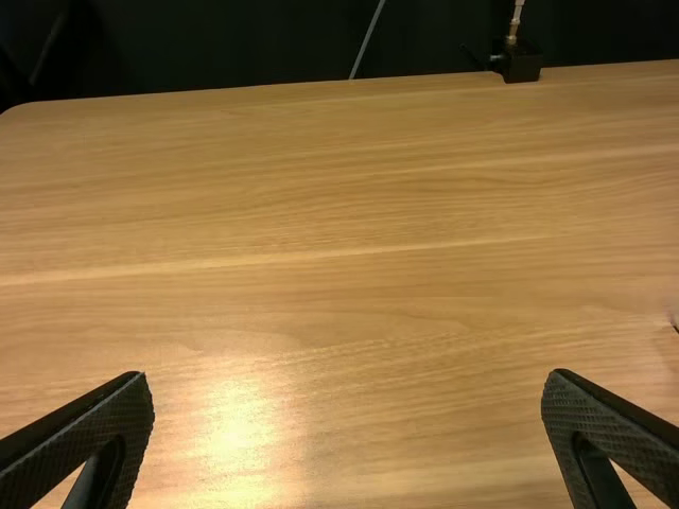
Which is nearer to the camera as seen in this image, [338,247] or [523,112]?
[338,247]

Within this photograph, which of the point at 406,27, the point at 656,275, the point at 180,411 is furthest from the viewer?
the point at 406,27

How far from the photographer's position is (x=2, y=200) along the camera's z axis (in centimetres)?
38.4

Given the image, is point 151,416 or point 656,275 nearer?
point 151,416

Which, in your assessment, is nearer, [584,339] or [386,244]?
[584,339]

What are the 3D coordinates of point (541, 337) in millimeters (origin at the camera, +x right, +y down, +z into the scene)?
(120, 52, 251)

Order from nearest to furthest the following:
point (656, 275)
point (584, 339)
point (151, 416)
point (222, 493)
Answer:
point (151, 416), point (222, 493), point (584, 339), point (656, 275)

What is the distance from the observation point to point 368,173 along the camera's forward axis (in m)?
0.394

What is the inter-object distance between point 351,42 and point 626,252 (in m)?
0.453

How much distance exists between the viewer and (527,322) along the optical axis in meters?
0.259

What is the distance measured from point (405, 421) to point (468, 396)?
38 millimetres

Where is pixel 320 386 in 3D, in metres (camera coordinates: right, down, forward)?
(-0.013, 0.075, 0.232)

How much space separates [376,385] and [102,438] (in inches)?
7.16

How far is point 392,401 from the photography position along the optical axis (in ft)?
0.736

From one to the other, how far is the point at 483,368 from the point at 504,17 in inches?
21.98

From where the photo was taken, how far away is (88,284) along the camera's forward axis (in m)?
0.298

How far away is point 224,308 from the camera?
27.8cm

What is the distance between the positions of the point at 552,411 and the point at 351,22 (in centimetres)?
60.0

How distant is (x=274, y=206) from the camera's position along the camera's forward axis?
0.361 meters

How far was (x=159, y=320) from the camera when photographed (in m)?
0.272

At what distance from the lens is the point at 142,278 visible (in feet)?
0.987

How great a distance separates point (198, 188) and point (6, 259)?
0.159 metres

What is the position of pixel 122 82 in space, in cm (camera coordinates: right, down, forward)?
(-31.3, -24.2, 58.3)
